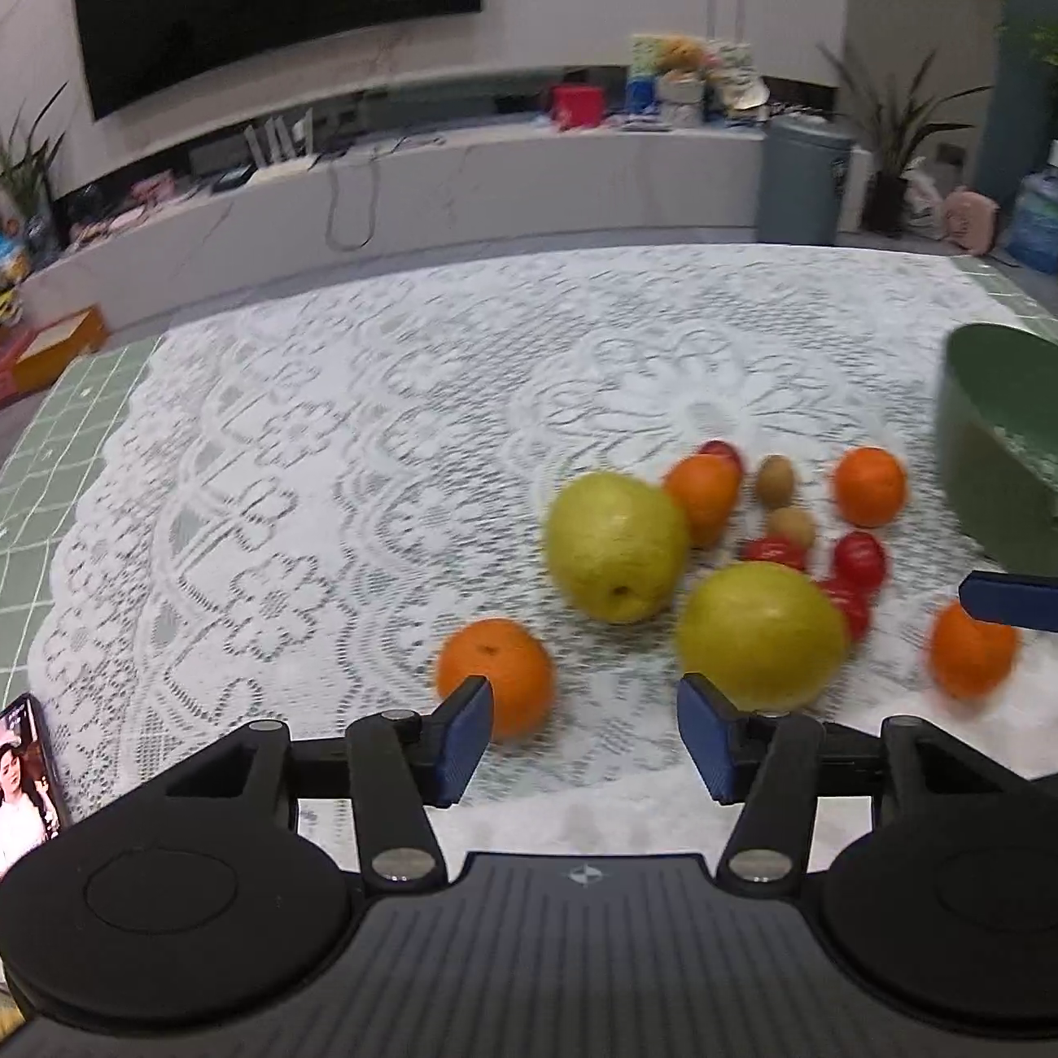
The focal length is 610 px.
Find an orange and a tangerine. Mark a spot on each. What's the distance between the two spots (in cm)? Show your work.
Orange: pixel (492, 648), depth ≈ 22.3 cm
Tangerine: pixel (972, 655), depth ≈ 22.1 cm
Offset in the image plane ≈ 20.2 cm
Depth offset = 22.3 - 22.1 = 0.2 cm
Straight-line distance = √(offset in the image plane² + depth offset²) = √(20.2² + 0.2²) = 20.2 cm
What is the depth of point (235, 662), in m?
0.256
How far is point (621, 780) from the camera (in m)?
0.226
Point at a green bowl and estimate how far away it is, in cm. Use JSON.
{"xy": [1053, 468], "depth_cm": 34.3}
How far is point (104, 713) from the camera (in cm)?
23.1
